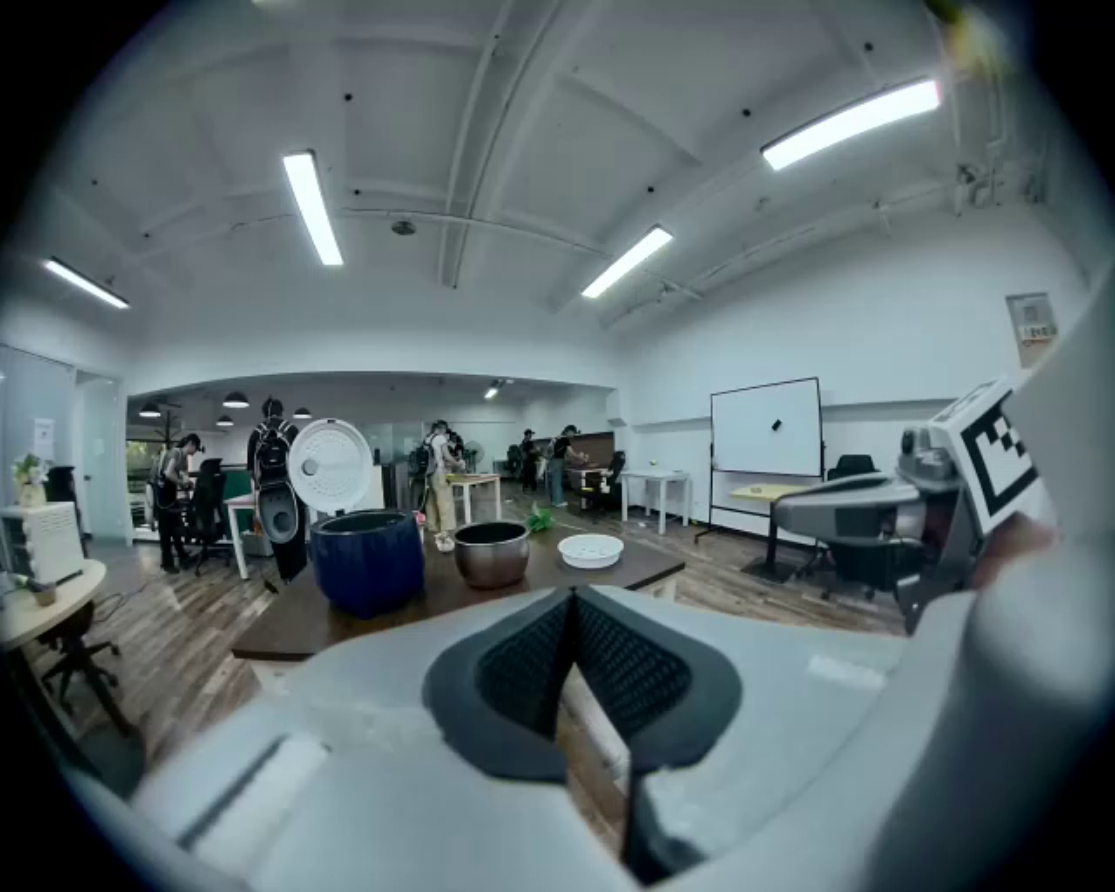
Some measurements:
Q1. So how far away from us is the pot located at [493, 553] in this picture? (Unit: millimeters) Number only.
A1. 620

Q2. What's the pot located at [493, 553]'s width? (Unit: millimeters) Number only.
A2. 193

